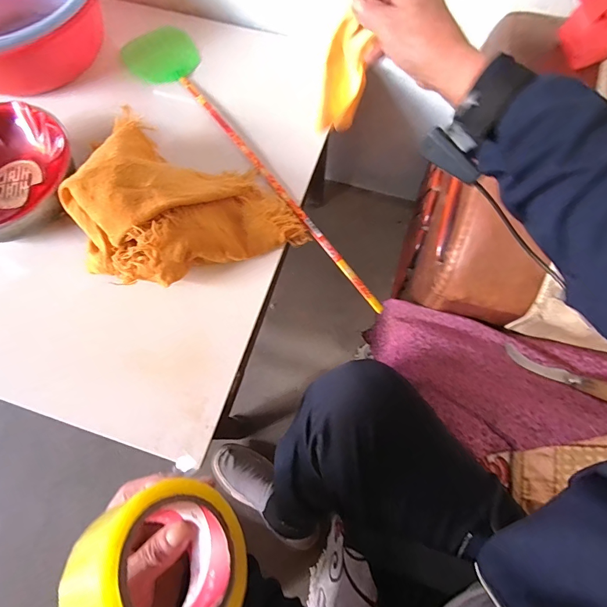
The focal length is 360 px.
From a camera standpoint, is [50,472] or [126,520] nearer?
[126,520]

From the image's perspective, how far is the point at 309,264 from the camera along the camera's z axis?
947mm

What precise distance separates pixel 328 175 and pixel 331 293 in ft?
1.176

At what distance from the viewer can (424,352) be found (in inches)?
21.43

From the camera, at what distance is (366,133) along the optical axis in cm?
90.5

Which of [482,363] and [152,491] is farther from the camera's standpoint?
[482,363]

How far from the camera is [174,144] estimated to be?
0.643 metres

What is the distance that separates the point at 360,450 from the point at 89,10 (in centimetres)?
80.3

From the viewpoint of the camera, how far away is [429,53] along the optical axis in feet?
1.077

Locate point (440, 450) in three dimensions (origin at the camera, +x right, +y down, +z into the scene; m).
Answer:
(0.158, 0.170, 0.422)

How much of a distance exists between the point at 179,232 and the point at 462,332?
1.412 ft

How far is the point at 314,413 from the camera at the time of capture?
45.5 centimetres

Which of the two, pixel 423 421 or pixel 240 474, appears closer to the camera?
pixel 423 421

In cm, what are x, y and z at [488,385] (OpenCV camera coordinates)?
(25.6, 11.4, 50.4)

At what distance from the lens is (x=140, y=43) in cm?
68.2

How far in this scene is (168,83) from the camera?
662mm

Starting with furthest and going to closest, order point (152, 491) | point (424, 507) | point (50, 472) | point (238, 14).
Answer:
1. point (50, 472)
2. point (238, 14)
3. point (424, 507)
4. point (152, 491)

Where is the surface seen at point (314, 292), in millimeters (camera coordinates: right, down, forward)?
(28, -30, 956)

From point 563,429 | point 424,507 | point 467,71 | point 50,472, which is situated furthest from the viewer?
point 50,472

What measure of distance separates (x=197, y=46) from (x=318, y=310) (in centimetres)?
62.2

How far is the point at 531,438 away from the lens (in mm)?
472

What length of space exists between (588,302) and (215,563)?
0.367 meters

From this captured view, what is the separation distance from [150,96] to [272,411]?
0.702 metres
